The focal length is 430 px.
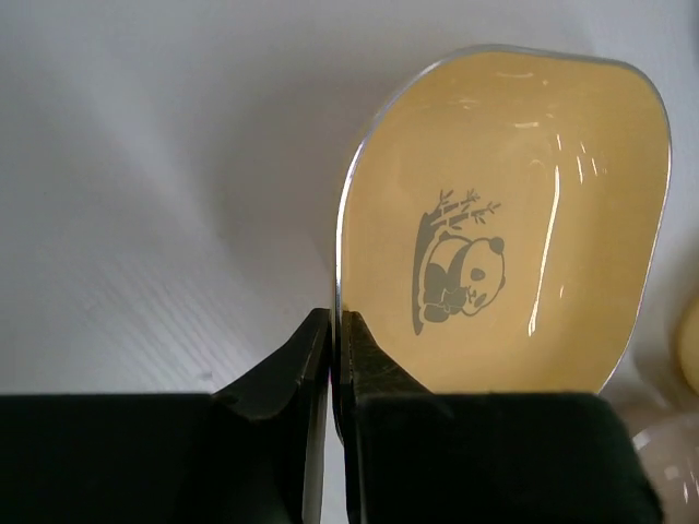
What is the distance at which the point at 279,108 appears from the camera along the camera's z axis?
16.1 cm

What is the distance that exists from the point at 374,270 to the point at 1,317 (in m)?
0.139

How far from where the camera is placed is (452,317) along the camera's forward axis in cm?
18.4

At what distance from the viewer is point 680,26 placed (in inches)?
7.70

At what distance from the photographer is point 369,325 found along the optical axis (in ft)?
0.574

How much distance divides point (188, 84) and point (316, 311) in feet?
0.305

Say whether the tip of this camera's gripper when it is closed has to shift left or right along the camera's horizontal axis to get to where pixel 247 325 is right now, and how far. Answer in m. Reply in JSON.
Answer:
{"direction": "left", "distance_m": 0.039}

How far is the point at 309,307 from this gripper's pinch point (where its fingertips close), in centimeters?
3.9

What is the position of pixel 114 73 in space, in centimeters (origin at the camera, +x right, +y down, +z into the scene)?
(-8.1, -6.6, 14.4)

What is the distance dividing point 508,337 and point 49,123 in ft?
0.648

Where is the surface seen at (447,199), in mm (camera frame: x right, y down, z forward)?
(37, -27, 166)

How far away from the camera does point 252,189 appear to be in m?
0.167

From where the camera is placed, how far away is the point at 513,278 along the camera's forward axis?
0.186 m

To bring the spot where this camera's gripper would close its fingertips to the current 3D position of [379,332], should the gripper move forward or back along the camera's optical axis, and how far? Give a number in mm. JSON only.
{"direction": "forward", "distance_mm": 28}

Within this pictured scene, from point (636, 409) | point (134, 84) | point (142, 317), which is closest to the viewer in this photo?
point (134, 84)

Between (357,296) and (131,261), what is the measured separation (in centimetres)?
8.8

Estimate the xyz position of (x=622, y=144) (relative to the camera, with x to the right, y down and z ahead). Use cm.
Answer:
(10.3, -4.7, 16.2)

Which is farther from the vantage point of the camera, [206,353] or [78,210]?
[206,353]

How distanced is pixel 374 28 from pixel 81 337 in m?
0.164

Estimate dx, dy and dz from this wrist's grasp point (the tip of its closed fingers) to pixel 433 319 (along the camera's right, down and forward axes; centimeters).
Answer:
(4.0, 0.5, 3.3)

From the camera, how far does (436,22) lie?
167mm

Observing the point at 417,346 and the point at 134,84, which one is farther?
the point at 417,346

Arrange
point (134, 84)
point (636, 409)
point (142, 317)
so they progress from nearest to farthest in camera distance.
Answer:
point (134, 84)
point (142, 317)
point (636, 409)

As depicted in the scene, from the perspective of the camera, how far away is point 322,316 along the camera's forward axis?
13.1 centimetres

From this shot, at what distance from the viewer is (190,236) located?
166 mm

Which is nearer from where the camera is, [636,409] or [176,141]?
[176,141]

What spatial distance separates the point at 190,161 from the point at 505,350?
0.508 feet
